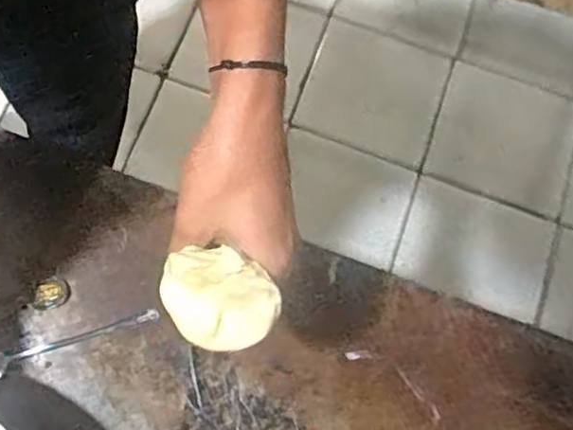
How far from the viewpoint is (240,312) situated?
0.396 m

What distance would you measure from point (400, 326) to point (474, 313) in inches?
3.01

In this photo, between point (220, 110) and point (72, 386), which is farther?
point (72, 386)

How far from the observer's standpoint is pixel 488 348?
27.44 inches

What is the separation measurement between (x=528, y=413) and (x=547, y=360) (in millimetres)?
56

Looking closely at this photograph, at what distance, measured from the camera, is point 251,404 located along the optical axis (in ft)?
2.077

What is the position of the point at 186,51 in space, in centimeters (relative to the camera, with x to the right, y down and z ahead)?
(-22.7, -36.4, 147.4)

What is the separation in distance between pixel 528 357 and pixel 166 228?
36.0cm

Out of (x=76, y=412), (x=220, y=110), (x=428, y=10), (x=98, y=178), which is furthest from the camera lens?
(x=428, y=10)

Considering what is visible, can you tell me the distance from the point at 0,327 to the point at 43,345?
0.143 feet

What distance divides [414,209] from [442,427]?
88.7 centimetres

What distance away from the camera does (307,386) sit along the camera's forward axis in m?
0.644

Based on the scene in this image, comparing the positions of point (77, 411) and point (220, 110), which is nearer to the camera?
point (220, 110)

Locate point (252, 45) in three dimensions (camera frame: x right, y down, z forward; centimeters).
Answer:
(-2.2, -10.0, 39.9)

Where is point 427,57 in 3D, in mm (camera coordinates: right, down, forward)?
(313, -373, 1682)

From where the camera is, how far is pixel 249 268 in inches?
15.14

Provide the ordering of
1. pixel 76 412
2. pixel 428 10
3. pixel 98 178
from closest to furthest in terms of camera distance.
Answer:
1. pixel 76 412
2. pixel 98 178
3. pixel 428 10

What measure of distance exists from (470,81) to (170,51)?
2.281 ft

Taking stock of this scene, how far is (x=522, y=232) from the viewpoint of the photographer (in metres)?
1.570

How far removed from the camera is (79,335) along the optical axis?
2.005ft

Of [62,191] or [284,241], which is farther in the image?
[62,191]

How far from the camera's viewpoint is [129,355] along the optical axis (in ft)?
2.022

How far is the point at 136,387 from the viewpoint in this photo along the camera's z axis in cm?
61.2
